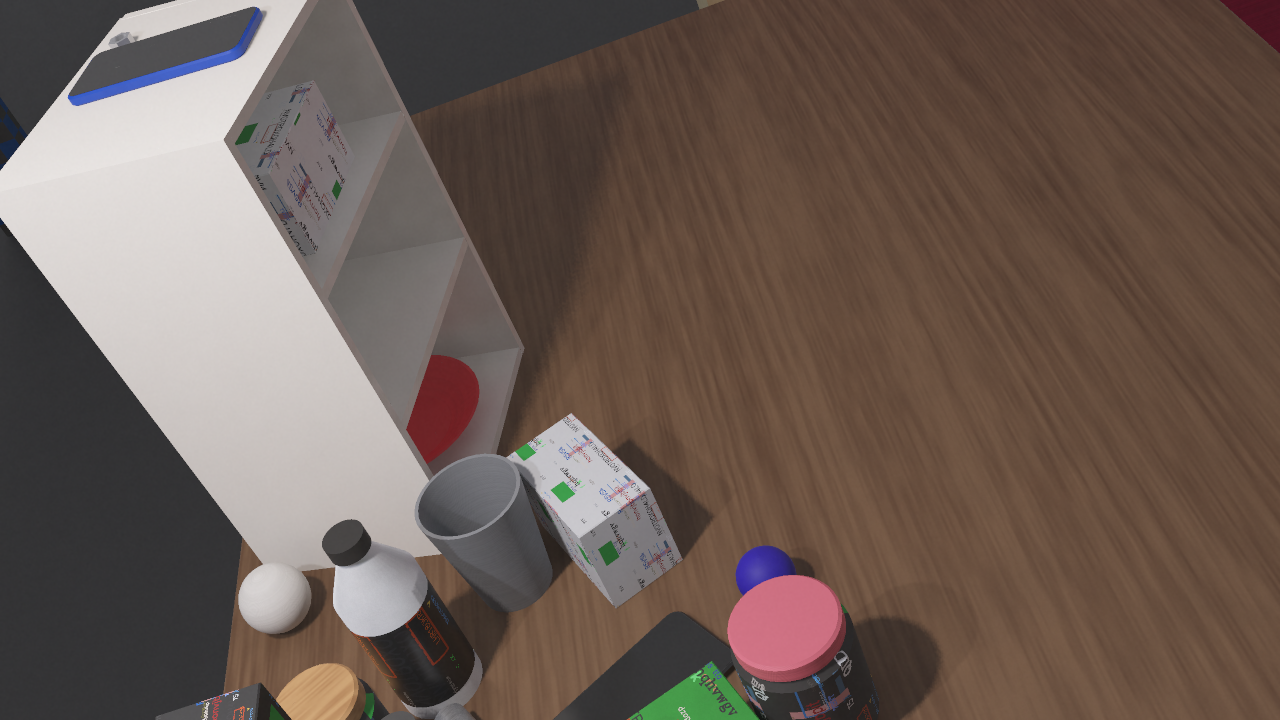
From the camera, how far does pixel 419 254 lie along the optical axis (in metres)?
1.209

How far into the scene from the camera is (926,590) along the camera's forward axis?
951 millimetres

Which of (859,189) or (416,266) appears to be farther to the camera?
(859,189)

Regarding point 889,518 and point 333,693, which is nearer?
point 333,693

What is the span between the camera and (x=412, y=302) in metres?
1.156

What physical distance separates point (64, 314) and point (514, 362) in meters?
2.206

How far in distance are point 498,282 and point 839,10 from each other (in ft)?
1.728

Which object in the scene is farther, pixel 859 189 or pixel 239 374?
pixel 859 189

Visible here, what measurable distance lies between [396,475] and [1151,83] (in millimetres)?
786

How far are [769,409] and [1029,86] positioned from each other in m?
0.469

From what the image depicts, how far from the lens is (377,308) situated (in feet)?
3.826

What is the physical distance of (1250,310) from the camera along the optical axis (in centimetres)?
104.7

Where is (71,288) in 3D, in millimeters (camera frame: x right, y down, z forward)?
(-400, -50, 974)

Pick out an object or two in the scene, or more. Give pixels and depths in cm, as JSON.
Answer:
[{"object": "cup", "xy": [493, 550], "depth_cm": 100.2}, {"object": "ball", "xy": [274, 598], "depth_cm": 108.4}]

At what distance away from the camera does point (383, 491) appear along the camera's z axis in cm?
108.4

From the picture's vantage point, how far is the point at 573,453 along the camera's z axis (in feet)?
3.421

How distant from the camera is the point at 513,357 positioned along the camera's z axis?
128.0 cm

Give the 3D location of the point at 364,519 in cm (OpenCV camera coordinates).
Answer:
(-22.1, 12.8, 111.1)
